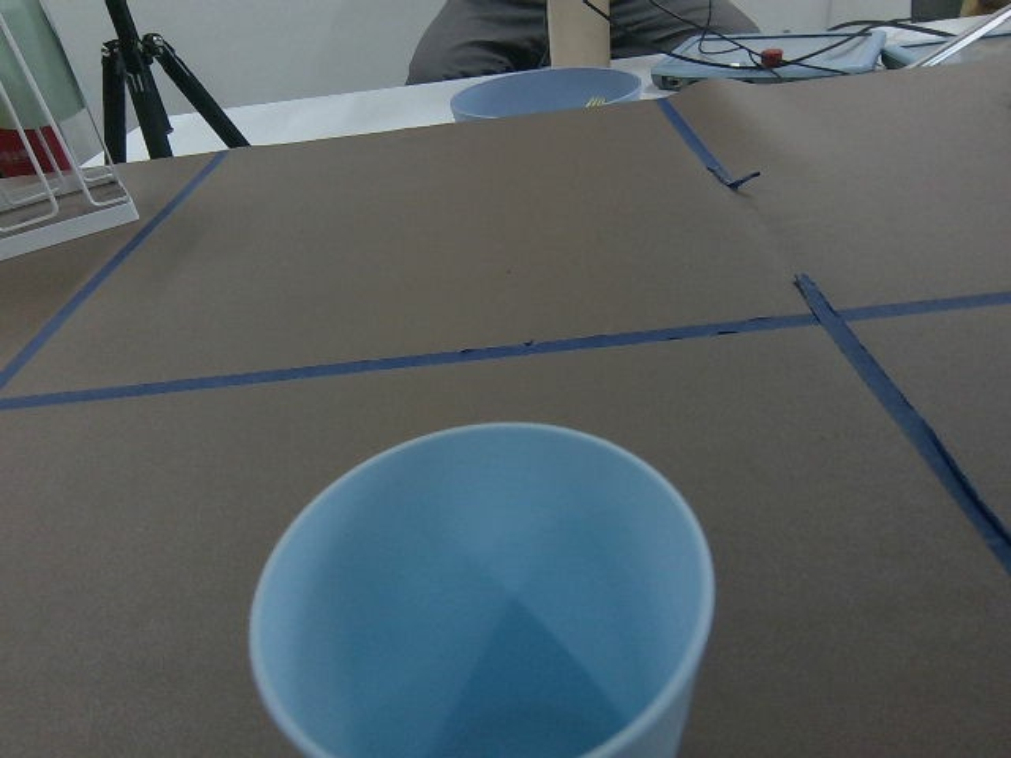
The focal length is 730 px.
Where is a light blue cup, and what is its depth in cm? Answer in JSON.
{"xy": [493, 592], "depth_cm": 16.7}
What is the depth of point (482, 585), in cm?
16.5
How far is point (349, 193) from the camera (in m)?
0.541
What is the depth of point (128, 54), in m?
0.770
